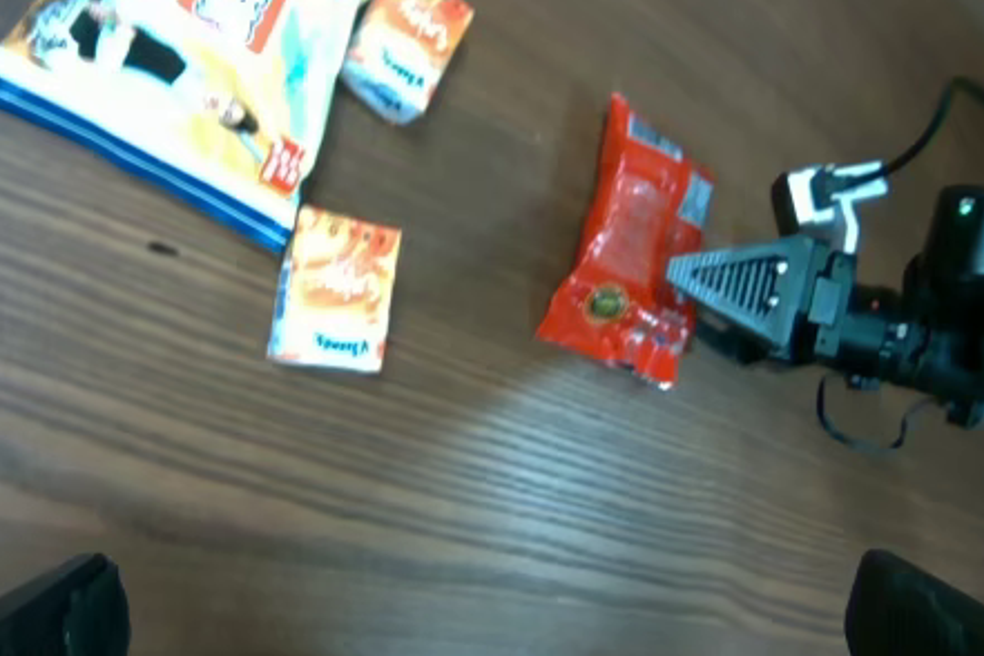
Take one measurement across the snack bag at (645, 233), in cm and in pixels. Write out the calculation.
Actual size ≈ 14.4 cm
Edges: (605, 359), (674, 145)
Apparent size = √((674 - 605)² + (359 - 145)²) = 225 px
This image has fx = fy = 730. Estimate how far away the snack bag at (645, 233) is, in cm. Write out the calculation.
Distance from the camera = focal length × actual size / apparent size = 730 × 14.4 / 225 = 46.7 cm
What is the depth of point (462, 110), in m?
0.419
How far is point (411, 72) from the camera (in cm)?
36.6
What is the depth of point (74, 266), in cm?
31.4
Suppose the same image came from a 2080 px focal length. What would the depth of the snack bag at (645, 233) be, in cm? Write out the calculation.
Distance from the camera = focal length × actual size / apparent size = 2080 × 14.4 / 225 = 133.1 cm
